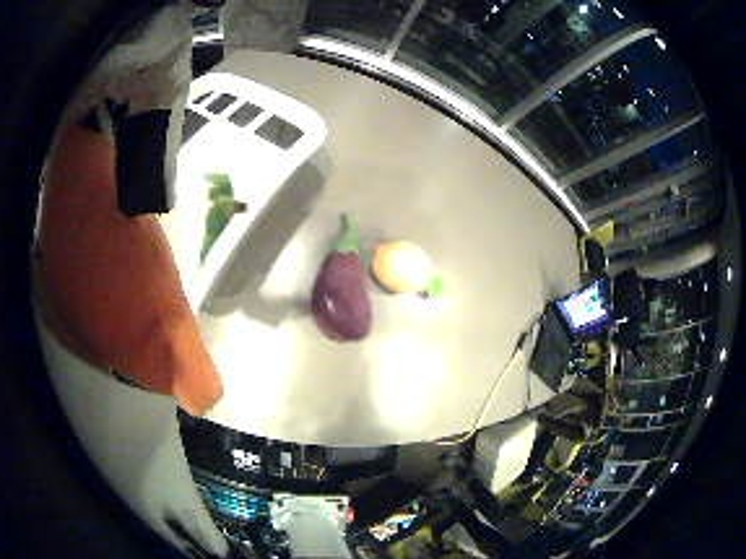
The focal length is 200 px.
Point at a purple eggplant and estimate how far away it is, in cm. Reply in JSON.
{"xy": [341, 313], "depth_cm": 24.8}
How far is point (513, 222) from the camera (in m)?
0.588
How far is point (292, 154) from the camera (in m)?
0.221
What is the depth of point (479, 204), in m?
0.530
